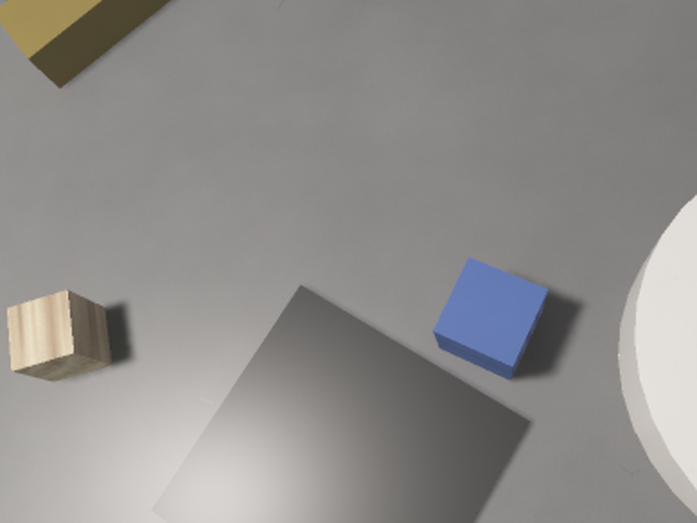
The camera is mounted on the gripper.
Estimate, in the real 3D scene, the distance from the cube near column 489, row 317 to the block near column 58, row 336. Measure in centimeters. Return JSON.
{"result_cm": 13.0}

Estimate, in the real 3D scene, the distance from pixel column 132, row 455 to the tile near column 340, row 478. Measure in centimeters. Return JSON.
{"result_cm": 6.9}

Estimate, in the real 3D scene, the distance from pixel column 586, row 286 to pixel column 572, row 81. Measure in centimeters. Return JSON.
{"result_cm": 7.1}

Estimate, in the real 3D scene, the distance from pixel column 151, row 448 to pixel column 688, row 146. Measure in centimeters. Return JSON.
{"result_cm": 19.3}

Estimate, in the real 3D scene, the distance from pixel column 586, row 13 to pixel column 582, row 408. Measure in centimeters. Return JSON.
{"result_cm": 13.4}

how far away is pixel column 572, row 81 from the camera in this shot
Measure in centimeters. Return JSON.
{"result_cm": 22.0}

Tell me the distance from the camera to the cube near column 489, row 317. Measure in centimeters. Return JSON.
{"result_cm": 17.6}

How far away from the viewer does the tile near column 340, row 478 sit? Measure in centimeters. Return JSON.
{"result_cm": 19.1}

